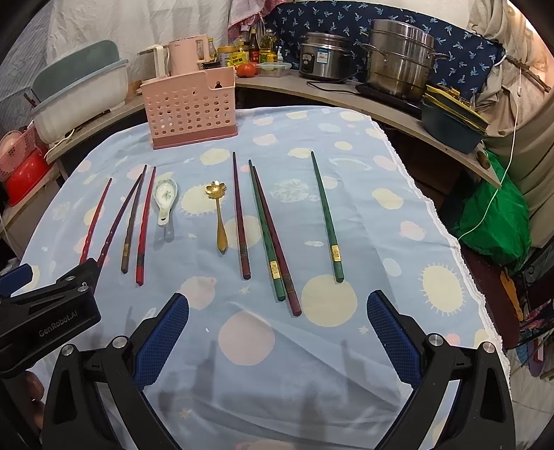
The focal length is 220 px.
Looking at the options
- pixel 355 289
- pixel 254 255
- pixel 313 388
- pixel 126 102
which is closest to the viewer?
pixel 313 388

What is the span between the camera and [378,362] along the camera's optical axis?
142 mm

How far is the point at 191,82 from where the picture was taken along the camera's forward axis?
323 millimetres

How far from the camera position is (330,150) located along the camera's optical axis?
14.60 inches

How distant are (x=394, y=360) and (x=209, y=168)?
0.348 metres

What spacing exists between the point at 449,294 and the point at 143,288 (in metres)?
0.332

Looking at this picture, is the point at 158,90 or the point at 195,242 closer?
the point at 195,242

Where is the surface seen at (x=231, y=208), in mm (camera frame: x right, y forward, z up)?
(-58, 277, 22)

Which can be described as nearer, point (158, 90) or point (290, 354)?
point (290, 354)

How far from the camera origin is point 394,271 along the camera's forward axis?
0.203m

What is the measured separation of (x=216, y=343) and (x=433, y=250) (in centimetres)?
26.0

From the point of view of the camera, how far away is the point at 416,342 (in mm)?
62

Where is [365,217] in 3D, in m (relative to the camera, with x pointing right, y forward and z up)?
(0.109, 0.257, 0.010)

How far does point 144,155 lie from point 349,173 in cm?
39.8

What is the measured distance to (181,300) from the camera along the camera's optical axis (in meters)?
0.100

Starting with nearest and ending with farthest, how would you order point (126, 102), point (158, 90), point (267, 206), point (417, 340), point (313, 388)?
point (417, 340)
point (313, 388)
point (267, 206)
point (158, 90)
point (126, 102)

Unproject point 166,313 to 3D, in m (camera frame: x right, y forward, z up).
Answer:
(-0.050, 0.084, -0.039)

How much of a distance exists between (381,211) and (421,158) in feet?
1.847

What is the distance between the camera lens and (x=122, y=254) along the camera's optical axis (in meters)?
0.222

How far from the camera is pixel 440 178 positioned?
61.7 cm

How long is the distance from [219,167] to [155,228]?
14.6cm

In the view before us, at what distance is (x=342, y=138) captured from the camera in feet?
1.320
